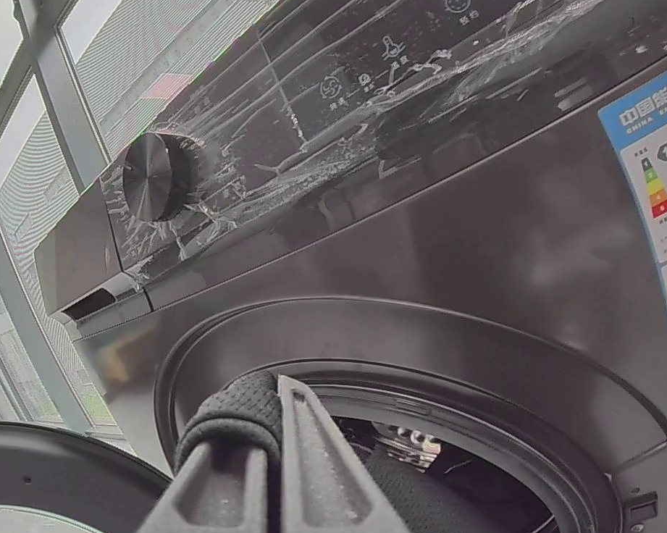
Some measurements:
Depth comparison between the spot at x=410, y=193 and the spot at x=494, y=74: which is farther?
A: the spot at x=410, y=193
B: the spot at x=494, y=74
A
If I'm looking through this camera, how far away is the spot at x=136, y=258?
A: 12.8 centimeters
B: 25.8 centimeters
B
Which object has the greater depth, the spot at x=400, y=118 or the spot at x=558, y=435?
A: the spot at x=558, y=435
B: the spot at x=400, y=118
A
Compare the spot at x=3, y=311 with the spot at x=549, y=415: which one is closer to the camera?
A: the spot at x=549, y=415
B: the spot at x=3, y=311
A
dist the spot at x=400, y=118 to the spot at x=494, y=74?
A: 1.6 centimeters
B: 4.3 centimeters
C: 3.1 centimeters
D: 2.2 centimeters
B
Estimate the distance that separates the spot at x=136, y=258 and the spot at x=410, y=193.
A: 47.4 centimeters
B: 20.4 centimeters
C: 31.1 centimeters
B
